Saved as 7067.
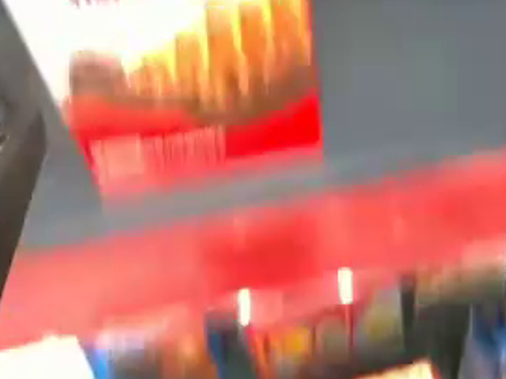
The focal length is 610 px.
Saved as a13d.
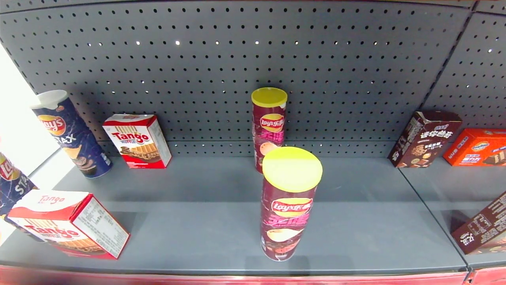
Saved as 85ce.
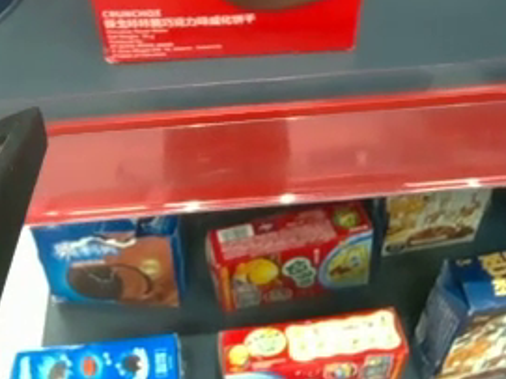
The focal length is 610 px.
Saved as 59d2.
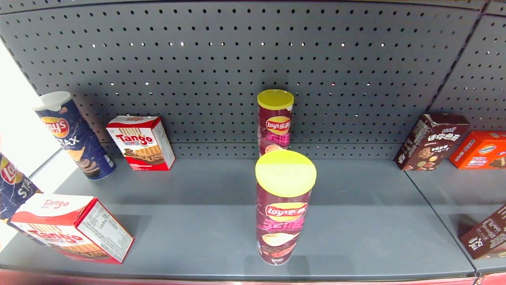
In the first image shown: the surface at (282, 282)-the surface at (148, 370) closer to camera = the surface at (282, 282)
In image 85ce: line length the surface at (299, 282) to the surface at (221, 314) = 8.3 cm
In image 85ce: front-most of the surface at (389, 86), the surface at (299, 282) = the surface at (389, 86)
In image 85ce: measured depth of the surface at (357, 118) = 21.9 cm
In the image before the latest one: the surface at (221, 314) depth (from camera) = 59.3 cm
